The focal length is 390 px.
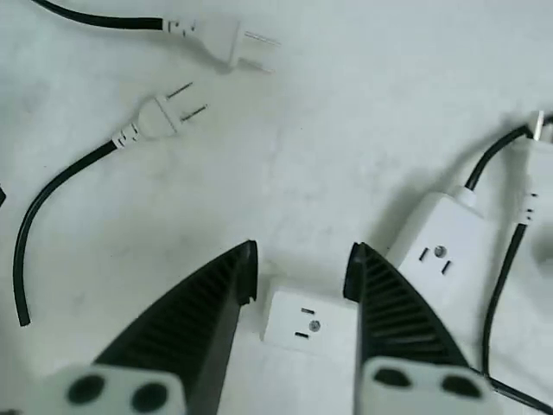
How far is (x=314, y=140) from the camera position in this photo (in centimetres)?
20.5

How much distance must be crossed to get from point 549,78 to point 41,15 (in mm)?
267

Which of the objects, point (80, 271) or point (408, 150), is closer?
point (408, 150)

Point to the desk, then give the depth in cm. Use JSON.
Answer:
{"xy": [363, 130], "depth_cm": 20.1}

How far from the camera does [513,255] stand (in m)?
0.195

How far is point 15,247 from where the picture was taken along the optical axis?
22.3cm

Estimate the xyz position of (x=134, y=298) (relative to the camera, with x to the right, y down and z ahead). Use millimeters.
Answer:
(-77, 55, 222)

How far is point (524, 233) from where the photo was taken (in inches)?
7.77

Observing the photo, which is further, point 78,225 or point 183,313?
point 78,225

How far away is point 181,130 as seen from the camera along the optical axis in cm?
21.0

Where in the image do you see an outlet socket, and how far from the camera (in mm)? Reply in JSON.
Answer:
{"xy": [307, 322], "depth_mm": 189}

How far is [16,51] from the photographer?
0.720 ft

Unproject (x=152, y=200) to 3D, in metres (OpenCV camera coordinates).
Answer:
(-0.066, -0.001, 0.218)

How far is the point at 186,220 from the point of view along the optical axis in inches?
8.49

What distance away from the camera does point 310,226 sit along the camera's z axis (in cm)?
20.6

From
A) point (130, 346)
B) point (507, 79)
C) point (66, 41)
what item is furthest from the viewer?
point (66, 41)

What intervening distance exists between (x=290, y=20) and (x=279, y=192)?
0.089 meters

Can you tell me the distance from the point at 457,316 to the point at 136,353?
17.5 centimetres

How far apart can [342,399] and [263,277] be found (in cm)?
8.0
